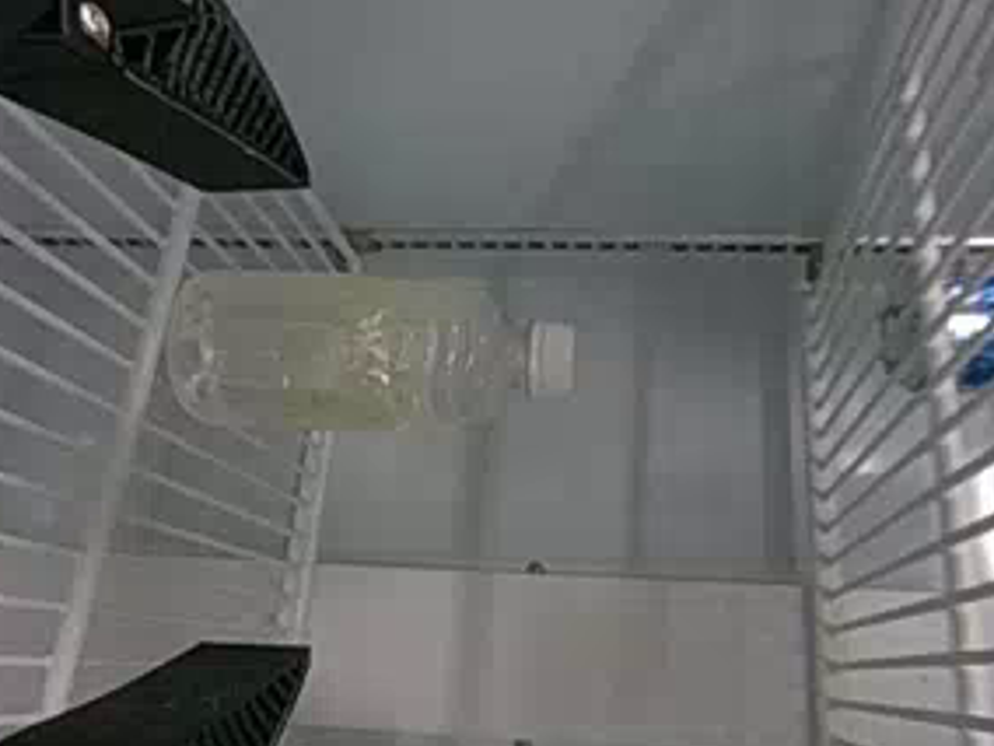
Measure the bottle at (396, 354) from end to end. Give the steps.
Physical span ≈ 15.2 cm
Edges: (169, 347), (571, 361)
Span in the image = √((571 - 169)² + (361 - 347)²) = 402 px
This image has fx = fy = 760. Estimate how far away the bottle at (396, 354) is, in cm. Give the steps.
Depth = focal length × physical span / span in the image = 760 × 15.2 / 402 = 28.7 cm
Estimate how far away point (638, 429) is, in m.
0.456
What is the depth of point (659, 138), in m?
0.362
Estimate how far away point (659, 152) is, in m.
0.371
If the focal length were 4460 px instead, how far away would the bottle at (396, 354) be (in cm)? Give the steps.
Depth = focal length × physical span / span in the image = 4460 × 15.2 / 402 = 168.6 cm
